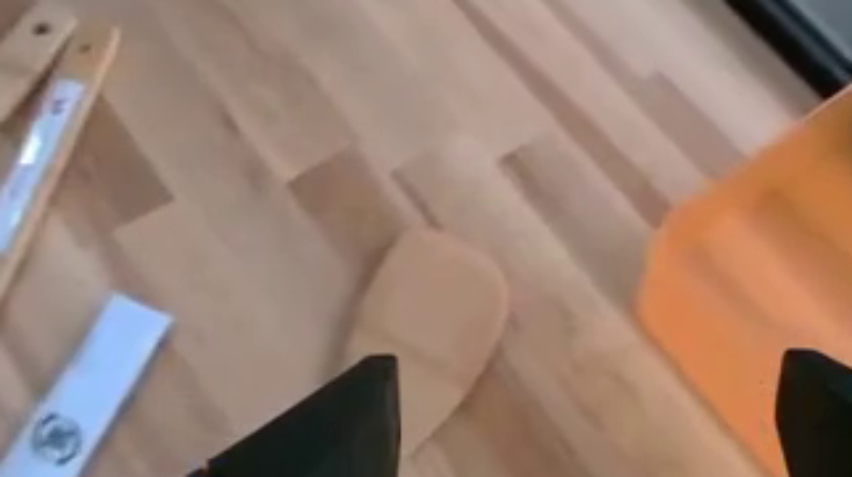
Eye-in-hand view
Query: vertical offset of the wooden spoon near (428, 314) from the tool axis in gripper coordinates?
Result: Down by 11.1 cm.
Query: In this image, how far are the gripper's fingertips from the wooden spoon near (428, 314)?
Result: Roughly 27.8 cm.
